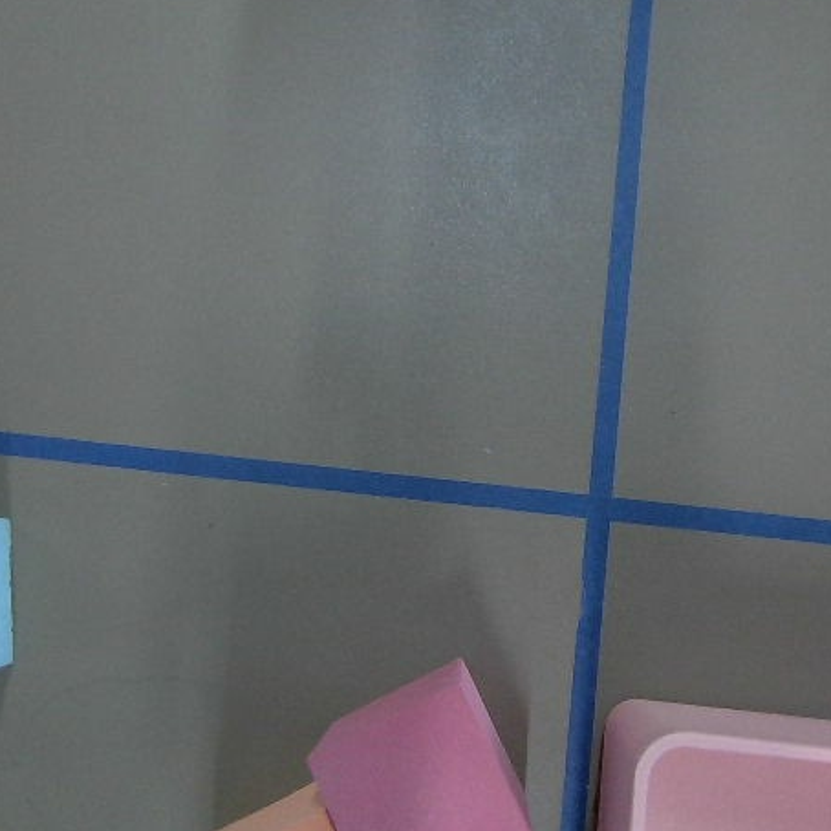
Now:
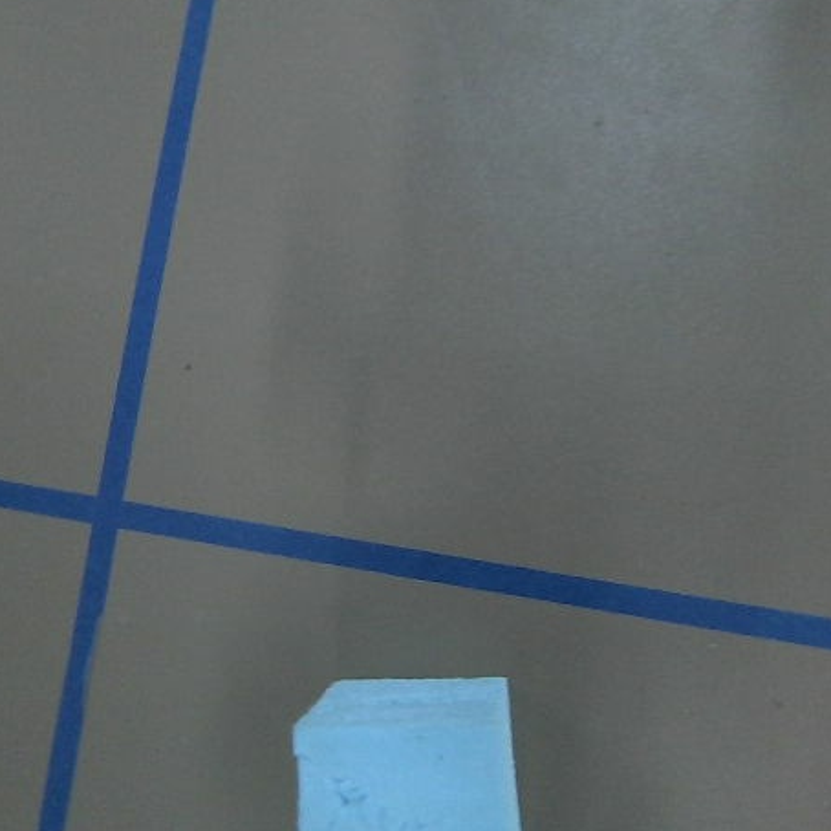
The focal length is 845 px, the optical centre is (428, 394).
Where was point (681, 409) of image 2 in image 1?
[148, 307]
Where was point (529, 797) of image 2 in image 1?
[26, 606]
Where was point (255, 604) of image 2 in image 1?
out of view
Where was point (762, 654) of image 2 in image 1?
[201, 485]
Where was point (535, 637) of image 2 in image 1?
[34, 484]
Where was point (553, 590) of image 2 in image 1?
[49, 447]
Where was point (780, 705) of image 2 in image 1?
[214, 522]
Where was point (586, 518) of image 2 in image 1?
[75, 392]
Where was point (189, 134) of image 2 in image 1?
out of view
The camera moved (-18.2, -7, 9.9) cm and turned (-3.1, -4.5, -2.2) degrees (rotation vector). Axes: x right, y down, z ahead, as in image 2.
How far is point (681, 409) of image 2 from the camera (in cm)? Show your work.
In image 1: (148, 307)
Lens distortion: small
Without the rotation = (148, 307) rotated by (3.1, 4.5, 2.2) degrees = (223, 254)
Disparity in x = 223 - 681 = -458 px
Pixels from centre = 223 - 428 = -205 px
Depth = (focal length × move right - pixels from centre × move ahead) / disparity = (845 × (-18.2) - (-205) × 9.9) / (-458) = (-15379 - (-2029.5)) / (-458) = -13349.5 / (-458) = 29.1 cm
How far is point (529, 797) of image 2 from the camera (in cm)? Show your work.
In image 1: (26, 606)
Lens distortion: small
Without the rotation = (26, 606) rotated by (3.1, 4.5, 2.2) degrees = (102, 538)
Disparity in x = 102 - 529 = -427 px
Pixels from centre = 102 - 428 = -326 px
Depth = (focal length × move right - pixels from centre × move ahead) / disparity = (845 × (-18.2) - (-326) × 9.9) / (-427) = (-15379 - (-3227.4)) / (-427) = -12151.6 / (-427) = 28.5 cm
